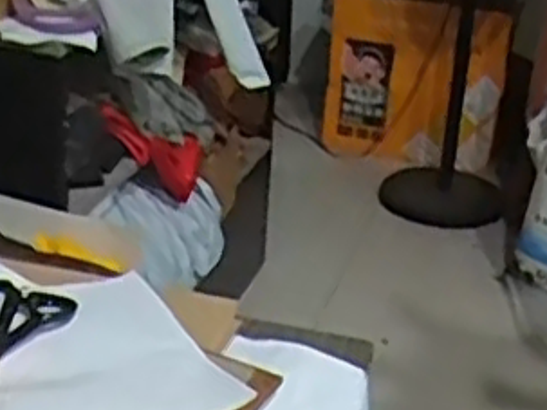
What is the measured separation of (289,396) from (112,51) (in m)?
0.71

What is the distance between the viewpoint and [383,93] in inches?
113.26

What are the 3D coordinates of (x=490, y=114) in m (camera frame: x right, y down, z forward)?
(0.588, -0.245, 2.778)

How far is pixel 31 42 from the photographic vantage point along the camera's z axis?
4.107ft

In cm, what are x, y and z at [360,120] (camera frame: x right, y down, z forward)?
(24.3, -23.8, 287.8)

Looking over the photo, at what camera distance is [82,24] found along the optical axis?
133.5cm

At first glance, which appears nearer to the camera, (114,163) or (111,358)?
(111,358)

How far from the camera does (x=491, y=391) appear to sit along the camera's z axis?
1973mm

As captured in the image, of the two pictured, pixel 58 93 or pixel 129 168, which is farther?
pixel 129 168

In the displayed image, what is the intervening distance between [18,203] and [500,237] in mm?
1511

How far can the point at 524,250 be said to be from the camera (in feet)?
7.39

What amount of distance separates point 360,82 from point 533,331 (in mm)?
995

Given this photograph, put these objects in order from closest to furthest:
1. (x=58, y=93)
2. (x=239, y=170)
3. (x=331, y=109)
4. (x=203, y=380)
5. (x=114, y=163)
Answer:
(x=203, y=380)
(x=58, y=93)
(x=114, y=163)
(x=239, y=170)
(x=331, y=109)

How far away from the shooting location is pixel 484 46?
270.3 centimetres

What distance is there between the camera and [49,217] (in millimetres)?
1292

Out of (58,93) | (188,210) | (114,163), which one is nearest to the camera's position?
(58,93)

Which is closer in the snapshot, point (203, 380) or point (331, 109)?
point (203, 380)

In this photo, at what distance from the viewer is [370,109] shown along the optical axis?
2.88 metres

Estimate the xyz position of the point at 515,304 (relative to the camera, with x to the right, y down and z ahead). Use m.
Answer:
(0.526, 0.216, 2.222)

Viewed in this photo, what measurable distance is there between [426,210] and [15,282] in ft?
6.77

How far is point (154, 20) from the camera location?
4.477 feet

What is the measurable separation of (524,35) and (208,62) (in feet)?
3.96

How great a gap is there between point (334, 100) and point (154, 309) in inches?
85.04
